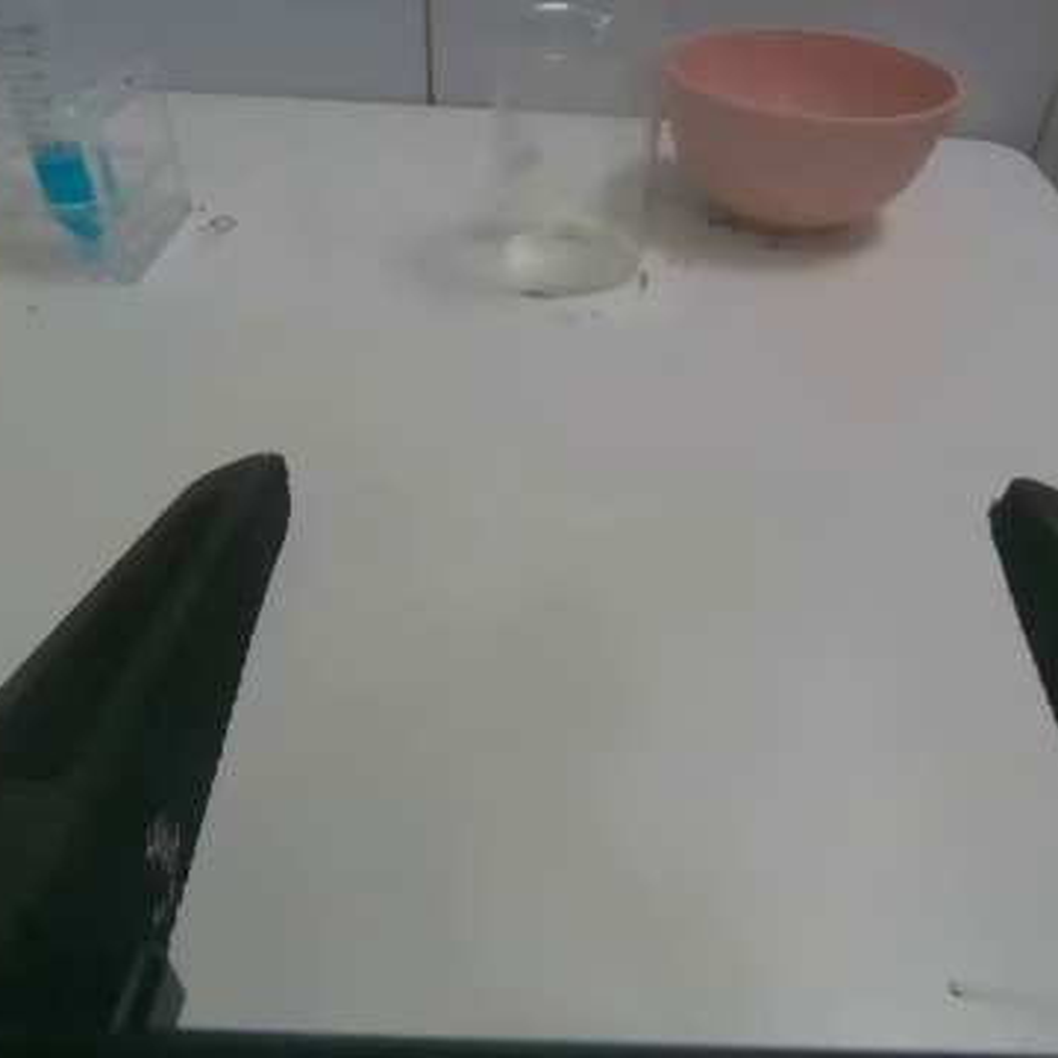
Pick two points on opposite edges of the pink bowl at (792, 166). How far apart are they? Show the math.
Physical size ~ 12.6 cm
Edges: (671, 129), (941, 129)
Size in pixels = 941 - 671 = 270 px
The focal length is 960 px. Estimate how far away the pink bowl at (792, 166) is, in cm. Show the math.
Distance from the camera = focal length * physical size / size in pixels = 960 * 12.6 / 270 = 44.8 cm
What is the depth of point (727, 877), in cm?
23.3
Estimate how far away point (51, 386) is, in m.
0.378
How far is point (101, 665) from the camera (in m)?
0.085
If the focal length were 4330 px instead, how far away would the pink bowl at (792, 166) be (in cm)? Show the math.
Distance from the camera = focal length * physical size / size in pixels = 4330 * 12.6 / 270 = 202.1 cm
